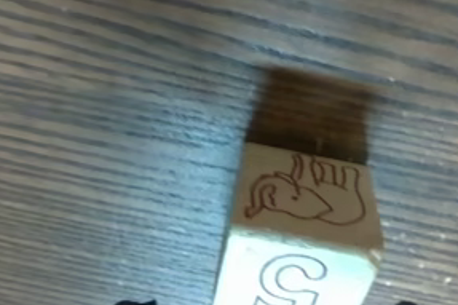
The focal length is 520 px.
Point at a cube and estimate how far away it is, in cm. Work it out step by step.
Position in the image: (304, 245)
Edge pixels: (229, 229), (381, 258)
Size in pixels = sqrt((381 - 229)**2 + (258 - 229)**2) = 155 px
Actual size ~ 3.0 cm
Depth = focal length * actual size / size in pixels = 520 * 3.0 / 155 = 10.1 cm
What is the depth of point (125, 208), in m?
0.14
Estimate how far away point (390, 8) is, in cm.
10.2
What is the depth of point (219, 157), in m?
0.12
